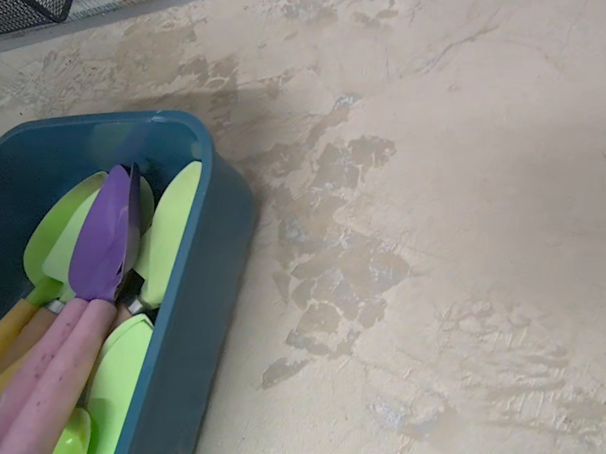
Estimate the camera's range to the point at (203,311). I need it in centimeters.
about 29.5 centimeters
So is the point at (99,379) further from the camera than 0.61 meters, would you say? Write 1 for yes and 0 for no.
0
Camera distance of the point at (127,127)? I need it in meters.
about 0.360 meters
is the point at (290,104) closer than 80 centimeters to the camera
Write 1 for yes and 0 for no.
1
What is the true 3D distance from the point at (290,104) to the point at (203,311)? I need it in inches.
about 6.7 inches
